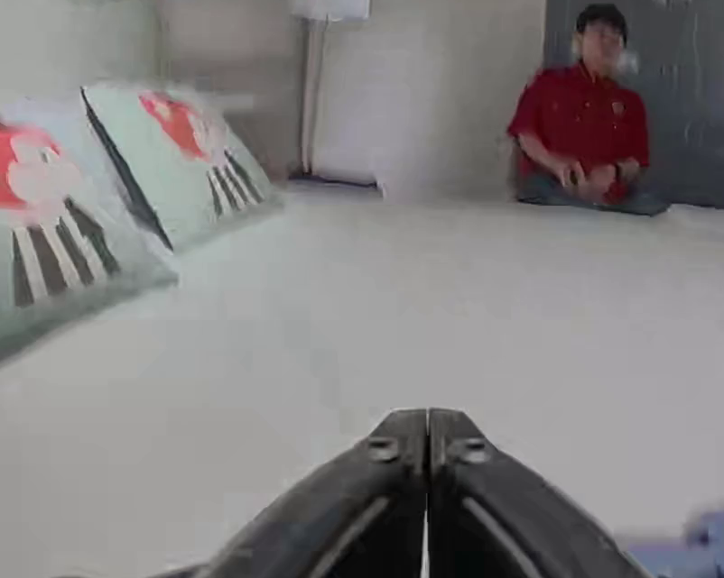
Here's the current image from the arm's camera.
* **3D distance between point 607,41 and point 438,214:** 101.7 cm
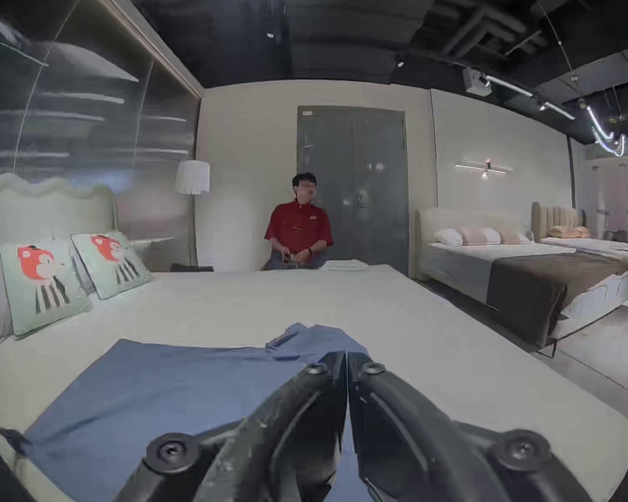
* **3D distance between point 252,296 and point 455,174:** 318.9 cm
